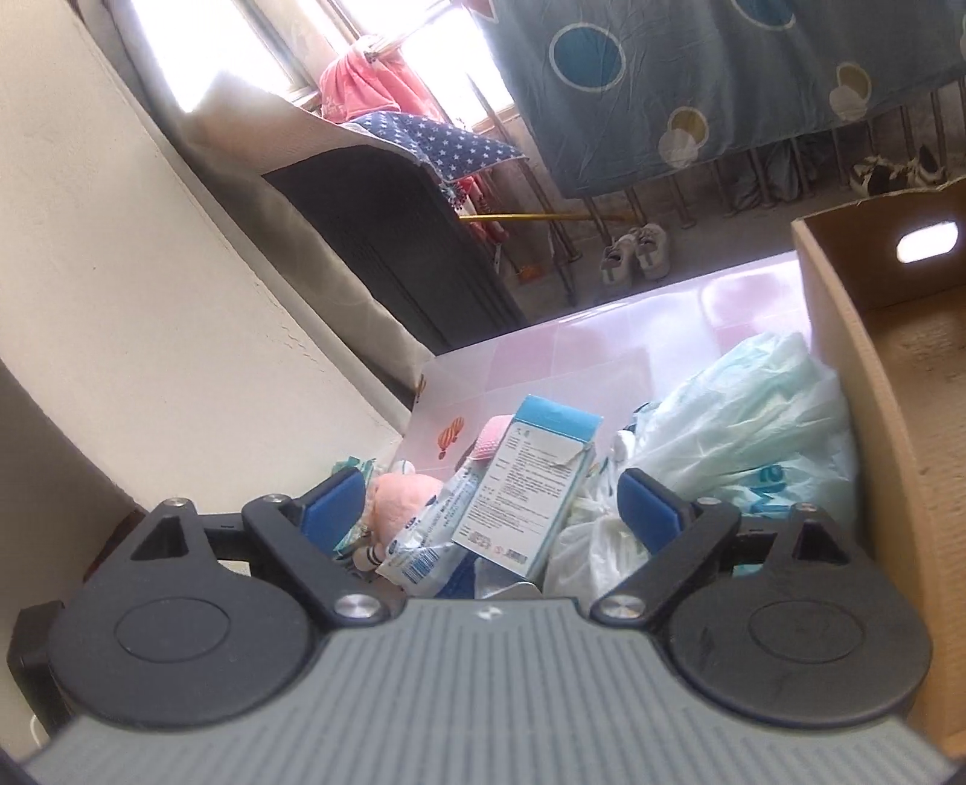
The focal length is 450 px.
Question: the move from the pink sponge at 484,448 to the pink table cover at 611,358 in camera left/right, up/down, forward/back?
Answer: right: 14.5 cm; up: 8.3 cm; forward: 10.4 cm

Question: With respect to the box at 544,453, what is the relative position of the pink table cover at 611,358 along the camera's left/right, up/down and forward/back axes?
Answer: right: 9.7 cm; up: 7.9 cm; forward: 15.7 cm

